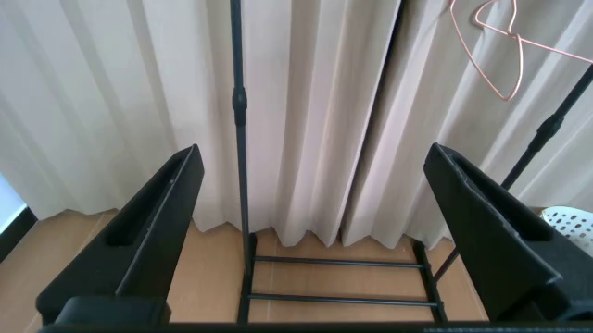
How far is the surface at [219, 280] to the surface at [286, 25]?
about 100.1 centimetres
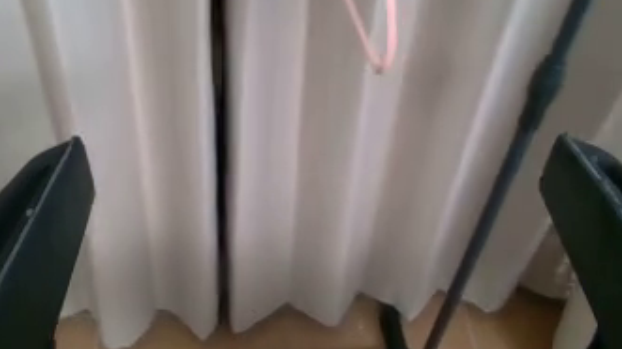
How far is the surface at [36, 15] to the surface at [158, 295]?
about 71.8 centimetres
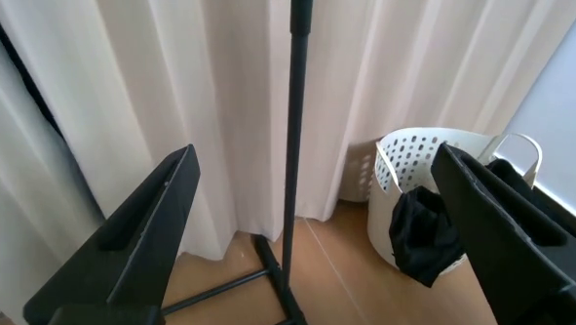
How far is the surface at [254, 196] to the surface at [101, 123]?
about 43.8 centimetres
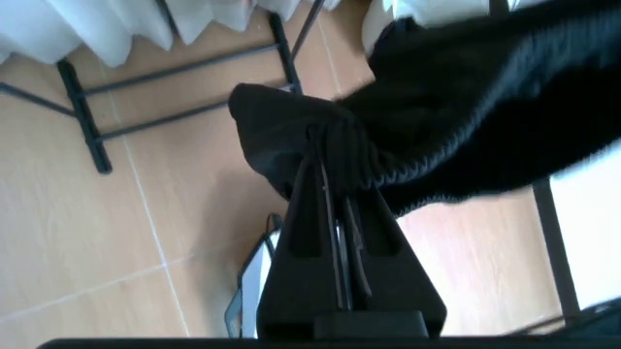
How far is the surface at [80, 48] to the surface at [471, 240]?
about 177.9 centimetres
